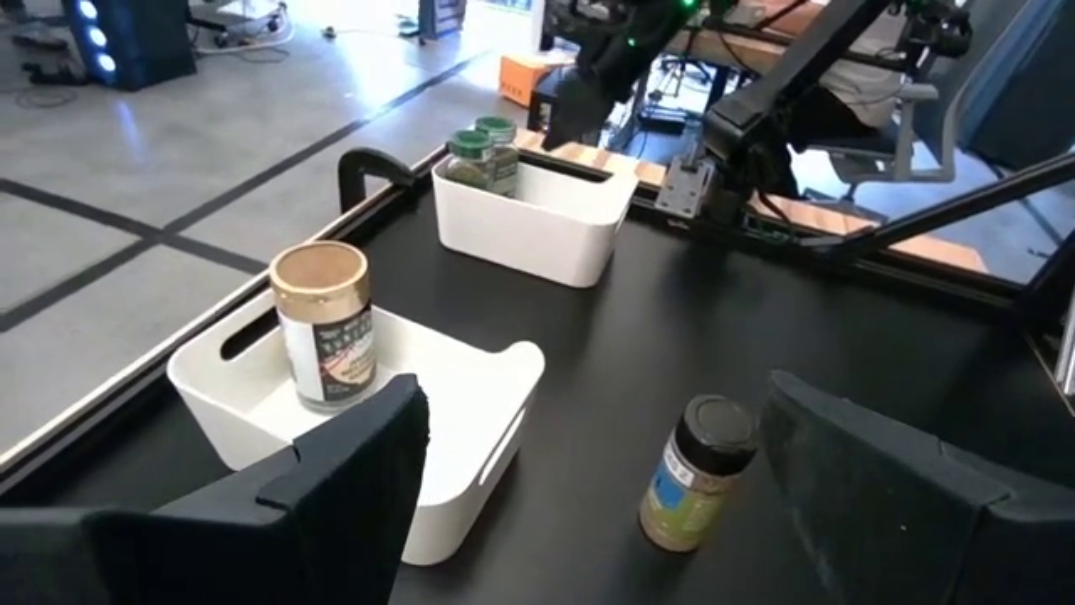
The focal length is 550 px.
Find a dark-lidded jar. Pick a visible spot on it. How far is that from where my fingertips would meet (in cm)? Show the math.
Where the fingertips would meet: at (593, 402), depth ≈ 11.0 cm
Dark-lidded jar: at (467, 168), depth ≈ 55.5 cm
Forward = object depth - fingertip depth = 55.5 - 11.0 = 44.5 cm
Right of the fingertips ≈ -8.7 cm
Down from the fingertips ≈ -16.1 cm
Distance = √(forward² + right² + down²) = √(44.5² + (-8.7)² + (-16.1)²) = 48.1 cm
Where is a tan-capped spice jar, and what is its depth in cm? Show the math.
Location: (319, 271)
Edge pixels: (284, 333), (372, 318)
Size in the image = √((372 - 284)² + (333 - 318)²) = 89 px
Real size ≈ 5.4 cm
Depth = focal length × real size / size in the image = 550 × 5.4 / 89 = 33.4 cm
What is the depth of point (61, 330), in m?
1.548
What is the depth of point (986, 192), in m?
0.559
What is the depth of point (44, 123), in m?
2.542
